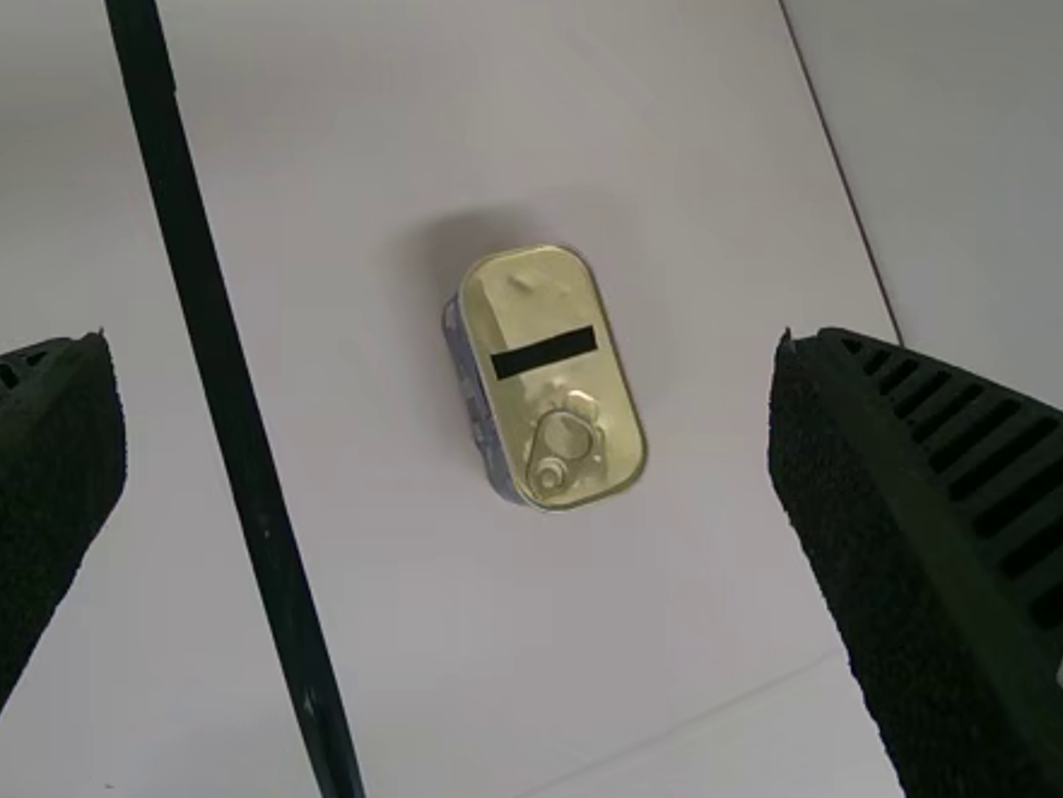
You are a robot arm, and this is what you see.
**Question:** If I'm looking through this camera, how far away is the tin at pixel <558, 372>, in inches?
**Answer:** 14.4 inches.

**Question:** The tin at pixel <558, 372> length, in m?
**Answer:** 0.101 meters.

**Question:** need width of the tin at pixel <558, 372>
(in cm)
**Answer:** 6.1 centimeters.

